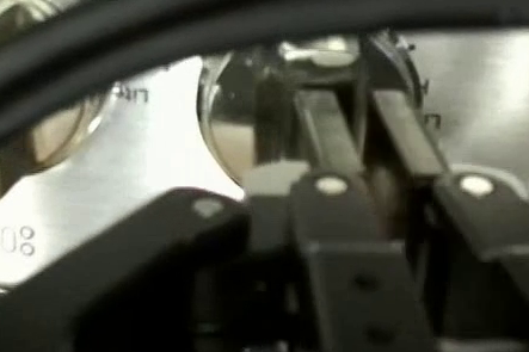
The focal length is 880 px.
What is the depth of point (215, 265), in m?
0.113
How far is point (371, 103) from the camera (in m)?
0.171
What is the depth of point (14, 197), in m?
0.227
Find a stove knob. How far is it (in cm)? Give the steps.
Pixel: (254, 78)
Edges: (201, 127), (410, 62)
Apparent size = √((410 − 201)² + (127 − 62)²) = 219 px
Real size ≈ 4.8 cm
Distance = focal length × real size / apparent size = 880 × 4.8 / 219 = 19.3 cm
